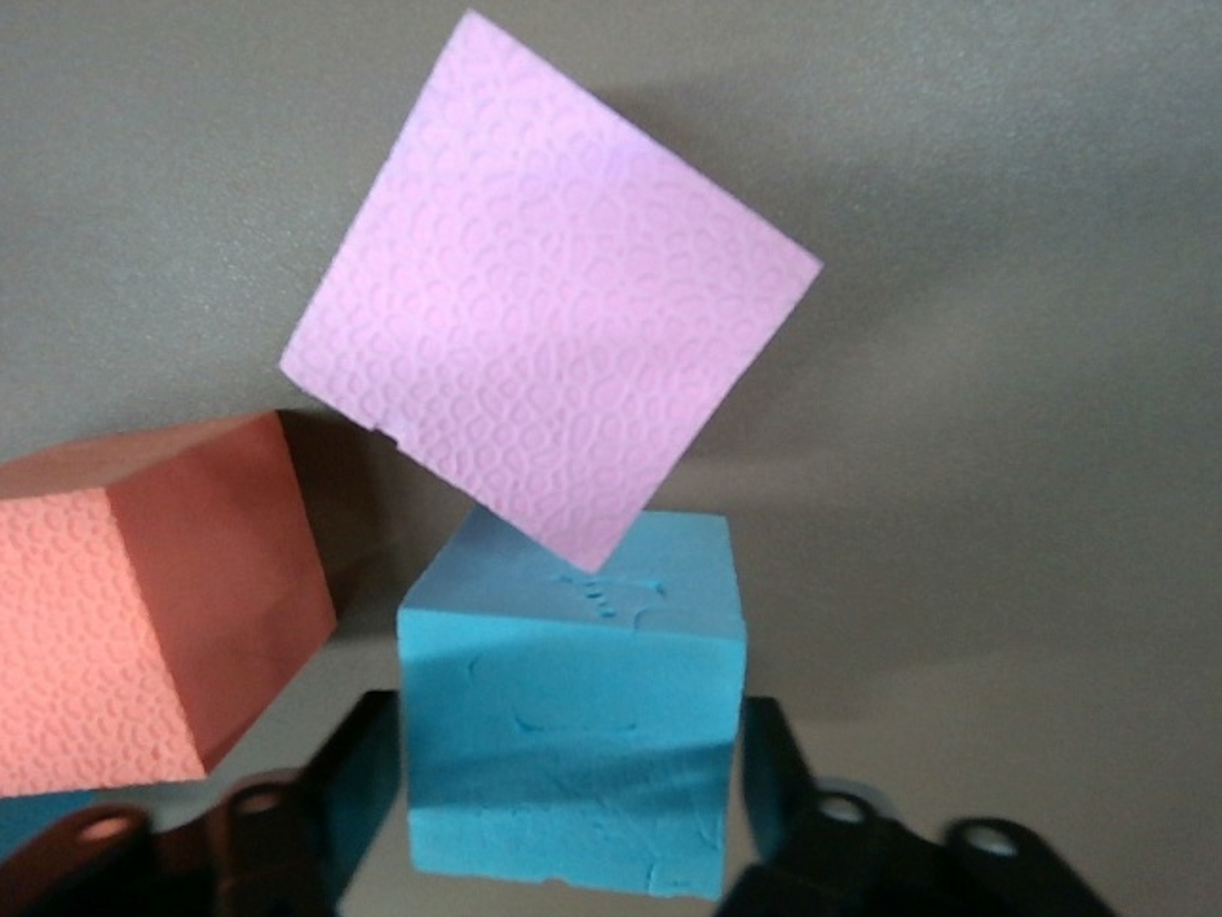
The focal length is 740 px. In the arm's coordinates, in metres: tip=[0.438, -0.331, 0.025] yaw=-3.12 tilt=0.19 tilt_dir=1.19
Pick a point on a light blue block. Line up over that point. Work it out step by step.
Light blue block: at (569, 717)
Where the gripper would land: (570, 746)
Gap right in the image ≈ 0.004 m
Gap up in the image ≈ 0.025 m
Image right, in the arm's axes = (cos(yaw), sin(yaw)) = (cos(-3.12), sin(-3.12)) = (-1.000, -0.022)
Image up, in the arm's axes = (-sin(yaw), cos(yaw)) = (0.022, -1.000)
Move = gap right · image right + gap up · image up = 0.004 · (-1.000, -0.022) + 0.025 · (0.022, -1.000) = (-0.003, -0.025) m
Target = tip + move = (0.438, -0.331) + (-0.003, -0.025) = (0.435, -0.356) m
Distance to move = √((-0.003)² + (-0.025)²) = 0.025 m
Lined up before moving (within 0.02 m)? 0.025 ≥ 0.02, so no
